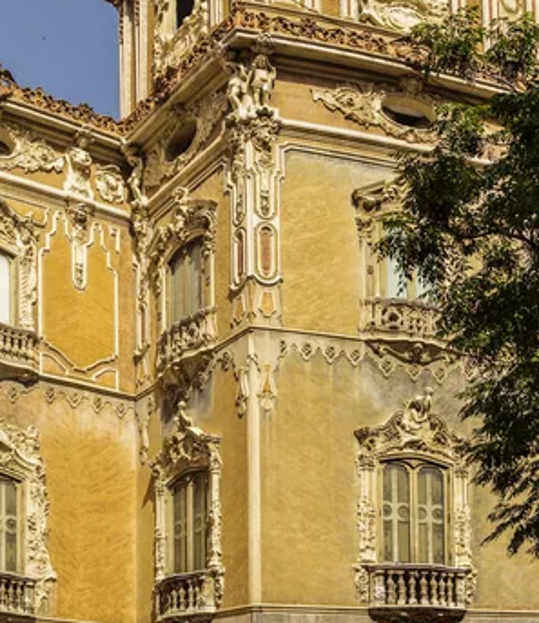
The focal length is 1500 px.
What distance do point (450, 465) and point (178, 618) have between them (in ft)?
20.1

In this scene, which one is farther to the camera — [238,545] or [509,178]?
[238,545]

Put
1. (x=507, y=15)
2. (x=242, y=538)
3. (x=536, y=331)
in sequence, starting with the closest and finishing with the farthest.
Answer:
(x=536, y=331) → (x=242, y=538) → (x=507, y=15)

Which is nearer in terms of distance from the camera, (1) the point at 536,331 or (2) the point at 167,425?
(1) the point at 536,331

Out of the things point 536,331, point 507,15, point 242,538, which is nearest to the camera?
point 536,331

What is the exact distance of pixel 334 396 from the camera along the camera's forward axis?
29.0m

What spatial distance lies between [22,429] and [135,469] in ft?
9.94

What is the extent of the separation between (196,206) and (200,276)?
4.77 ft

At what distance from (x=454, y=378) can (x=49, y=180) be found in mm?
9699

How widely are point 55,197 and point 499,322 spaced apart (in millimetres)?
15465

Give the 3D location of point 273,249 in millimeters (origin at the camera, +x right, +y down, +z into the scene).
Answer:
(69, -1193, 29093)

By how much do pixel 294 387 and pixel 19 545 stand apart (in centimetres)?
648

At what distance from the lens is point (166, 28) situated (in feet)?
113

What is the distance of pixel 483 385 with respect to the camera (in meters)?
21.8

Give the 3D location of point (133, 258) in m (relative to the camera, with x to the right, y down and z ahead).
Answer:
(-3.06, -1.18, 33.73)

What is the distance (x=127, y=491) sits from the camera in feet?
106

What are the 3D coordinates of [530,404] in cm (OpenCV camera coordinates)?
(353, 125, 2039)

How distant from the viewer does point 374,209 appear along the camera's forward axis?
3013cm

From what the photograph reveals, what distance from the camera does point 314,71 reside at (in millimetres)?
30397

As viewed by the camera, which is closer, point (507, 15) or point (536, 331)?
point (536, 331)

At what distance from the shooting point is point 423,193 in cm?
1934

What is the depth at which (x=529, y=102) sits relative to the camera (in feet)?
59.9

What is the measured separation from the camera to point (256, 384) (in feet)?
93.0
